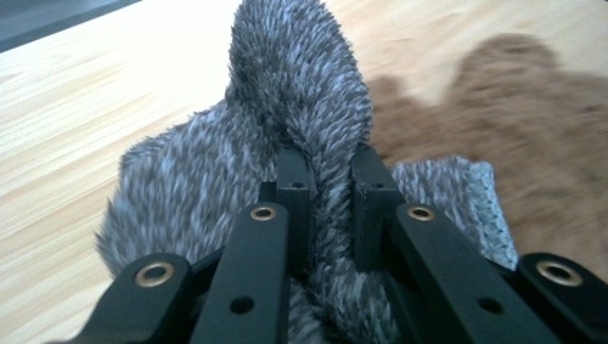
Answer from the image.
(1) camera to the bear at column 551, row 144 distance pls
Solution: ~25.8 centimeters
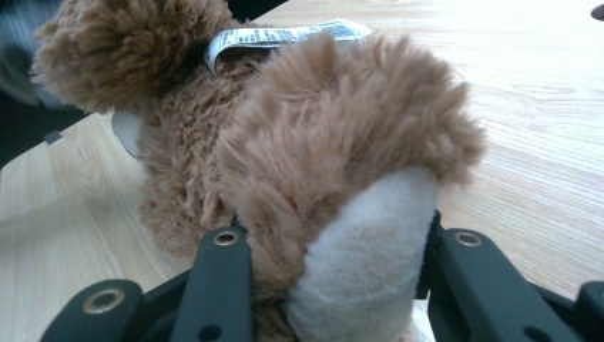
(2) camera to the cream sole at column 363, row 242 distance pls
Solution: ~6.7 centimeters
